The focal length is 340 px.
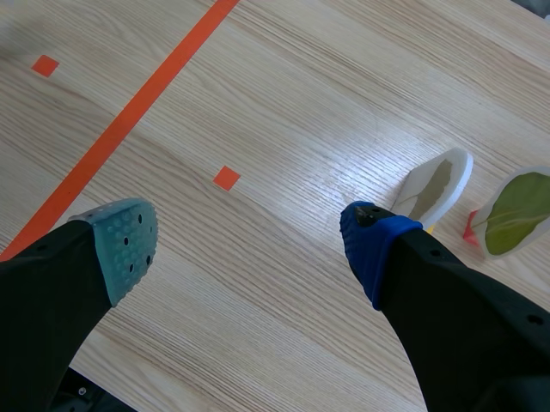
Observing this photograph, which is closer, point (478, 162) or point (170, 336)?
point (170, 336)

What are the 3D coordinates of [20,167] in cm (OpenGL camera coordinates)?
(-24.6, 3.5, -31.4)

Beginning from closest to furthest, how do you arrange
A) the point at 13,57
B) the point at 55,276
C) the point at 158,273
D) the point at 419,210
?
the point at 55,276 < the point at 419,210 < the point at 158,273 < the point at 13,57

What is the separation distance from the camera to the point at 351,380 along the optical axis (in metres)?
0.30

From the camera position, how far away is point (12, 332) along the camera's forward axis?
7.0 centimetres

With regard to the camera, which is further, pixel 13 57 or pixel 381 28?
pixel 381 28

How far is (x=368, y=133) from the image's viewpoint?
363 mm

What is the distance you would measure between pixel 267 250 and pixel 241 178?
0.250 ft

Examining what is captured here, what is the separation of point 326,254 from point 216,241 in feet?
0.35

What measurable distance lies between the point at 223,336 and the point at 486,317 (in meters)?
0.27

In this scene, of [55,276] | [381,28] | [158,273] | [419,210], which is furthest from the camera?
[381,28]

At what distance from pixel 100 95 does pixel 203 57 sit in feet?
0.37

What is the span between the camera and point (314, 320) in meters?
0.31

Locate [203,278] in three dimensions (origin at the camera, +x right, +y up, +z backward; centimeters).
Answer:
(-7.1, -6.8, -30.9)

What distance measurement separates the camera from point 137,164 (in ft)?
1.07

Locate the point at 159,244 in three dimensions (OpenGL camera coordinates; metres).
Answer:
(-0.113, -0.037, -0.312)

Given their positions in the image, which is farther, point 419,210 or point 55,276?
point 419,210

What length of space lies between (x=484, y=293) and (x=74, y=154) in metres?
0.36

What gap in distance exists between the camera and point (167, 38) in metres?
0.36

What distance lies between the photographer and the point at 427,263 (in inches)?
3.37

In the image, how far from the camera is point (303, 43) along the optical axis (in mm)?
382

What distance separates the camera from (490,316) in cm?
6.6
